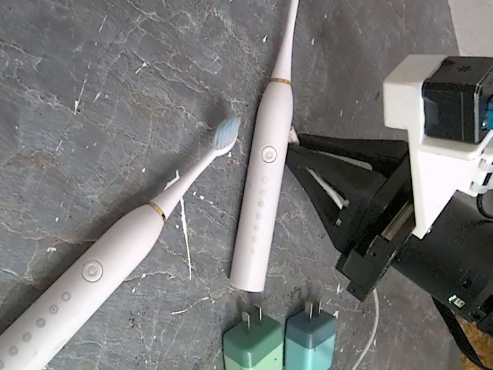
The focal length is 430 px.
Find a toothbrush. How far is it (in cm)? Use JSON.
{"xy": [272, 124], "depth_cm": 29.3}
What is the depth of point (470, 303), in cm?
25.4
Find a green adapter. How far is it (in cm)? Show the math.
Location: (256, 338)
Endpoints: (223, 356), (283, 356)
Apparent size = 283 − 223 = 60 px
Actual size ≈ 4.5 cm
Distance from the camera = focal length × actual size / apparent size = 430 × 4.5 / 60 = 32.2 cm
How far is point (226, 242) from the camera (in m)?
0.30
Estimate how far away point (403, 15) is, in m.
0.43
